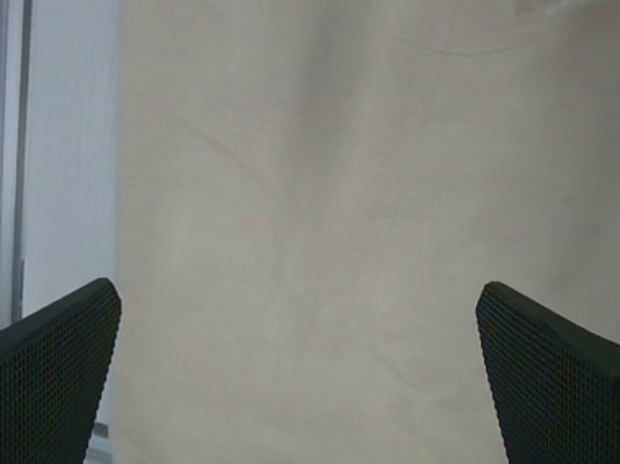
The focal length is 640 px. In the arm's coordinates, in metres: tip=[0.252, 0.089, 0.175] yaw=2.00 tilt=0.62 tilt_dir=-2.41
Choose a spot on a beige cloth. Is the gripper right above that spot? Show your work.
Beige cloth: at (354, 144)
Spot straight below the gripper: (369, 161)
Error right in the picture: about -0.007 m
Error up in the picture: about 0.008 m
Picture right, in the arm's axes = (cos(yaw), sin(yaw)) = (cos(2.00), sin(2.00)) = (-0.416, 0.909)
Picture up, in the arm's axes = (-sin(yaw), cos(yaw)) = (-0.909, -0.416)
Move = error right * picture right + error up * picture up = -0.007 * (-0.416, 0.909) + 0.008 * (-0.909, -0.416) = (-0.004, -0.010) m
Goal = tip + move = (0.252, 0.089) + (-0.004, -0.010) = (0.248, 0.079) m
Length of the move = sqrt((-0.004)^2 + (-0.010)^2) = 0.011 m
Lined up (within 0.02 m)? 0.011 < 0.02, so yes
